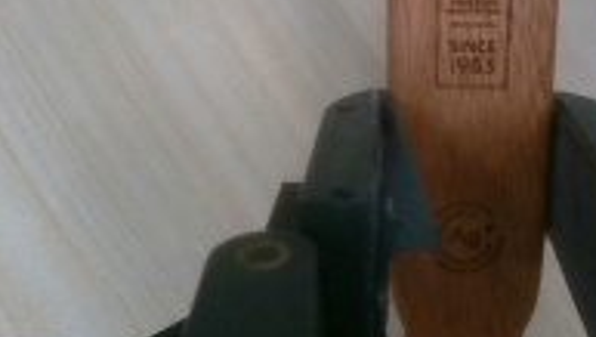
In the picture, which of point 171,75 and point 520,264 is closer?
point 520,264

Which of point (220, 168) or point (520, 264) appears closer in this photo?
point (520, 264)

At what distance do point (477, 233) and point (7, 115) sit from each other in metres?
0.117

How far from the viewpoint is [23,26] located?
0.162 metres

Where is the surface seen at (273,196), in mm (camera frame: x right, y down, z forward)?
(-5, 6, 159)

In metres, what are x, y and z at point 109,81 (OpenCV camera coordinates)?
(-0.042, -0.020, 0.161)

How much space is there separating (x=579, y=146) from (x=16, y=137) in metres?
0.128

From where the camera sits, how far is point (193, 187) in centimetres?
16.1

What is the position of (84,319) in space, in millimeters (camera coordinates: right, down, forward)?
(-47, 33, 164)

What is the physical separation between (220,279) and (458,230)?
0.037 m

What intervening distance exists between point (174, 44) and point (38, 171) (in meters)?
0.042

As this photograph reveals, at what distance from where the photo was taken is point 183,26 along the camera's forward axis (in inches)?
6.28

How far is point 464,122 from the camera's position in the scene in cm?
8.8

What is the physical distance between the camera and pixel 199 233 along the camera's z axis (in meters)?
0.161

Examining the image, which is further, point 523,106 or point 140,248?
point 140,248

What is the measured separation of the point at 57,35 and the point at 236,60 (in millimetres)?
41

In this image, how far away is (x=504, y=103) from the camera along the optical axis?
3.41 inches

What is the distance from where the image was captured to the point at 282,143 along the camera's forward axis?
0.159 meters

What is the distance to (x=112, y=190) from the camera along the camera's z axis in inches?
6.40

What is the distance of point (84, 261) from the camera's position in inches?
6.44

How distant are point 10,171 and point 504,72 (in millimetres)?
121
